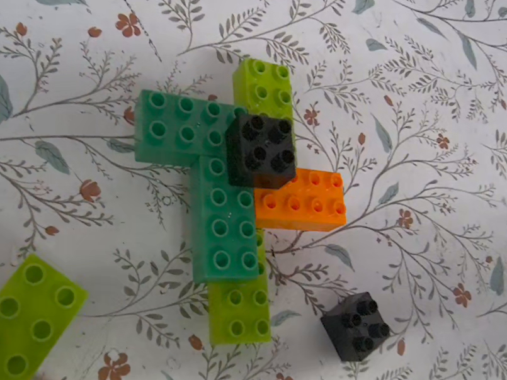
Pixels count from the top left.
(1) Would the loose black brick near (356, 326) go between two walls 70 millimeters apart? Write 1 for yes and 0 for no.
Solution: 1
